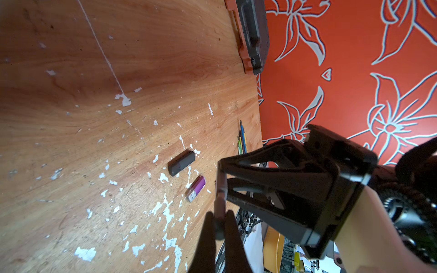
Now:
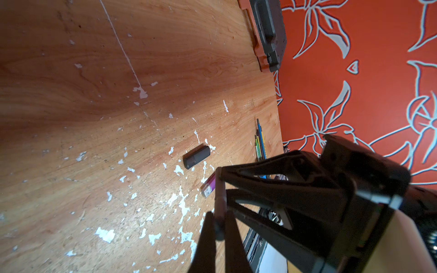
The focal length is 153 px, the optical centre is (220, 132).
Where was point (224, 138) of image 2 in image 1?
[208, 141]
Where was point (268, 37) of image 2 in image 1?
[252, 40]
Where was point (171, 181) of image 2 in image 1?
[156, 189]
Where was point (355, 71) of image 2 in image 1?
[328, 78]
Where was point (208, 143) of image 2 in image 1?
[193, 148]
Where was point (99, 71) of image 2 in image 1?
[76, 78]
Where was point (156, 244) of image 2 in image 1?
[140, 255]
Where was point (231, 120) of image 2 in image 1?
[215, 123]
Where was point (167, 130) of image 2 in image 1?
[152, 138]
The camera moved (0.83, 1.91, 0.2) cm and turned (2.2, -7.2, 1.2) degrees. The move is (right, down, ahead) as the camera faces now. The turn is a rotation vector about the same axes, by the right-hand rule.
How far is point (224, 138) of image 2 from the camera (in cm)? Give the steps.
In image 1: (208, 141)
Lens distortion: small
Corrected for the turn = (208, 141) rotated by (-2.2, 7.2, -1.2) degrees = (228, 147)
Disparity in y = 147 - 138 = 9 px, too small to triangulate
Depth ~ 31.5 cm
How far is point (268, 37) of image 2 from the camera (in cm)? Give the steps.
In image 1: (252, 40)
Lens distortion: small, but non-square pixels can throw off triangulation
Depth ~ 43.5 cm
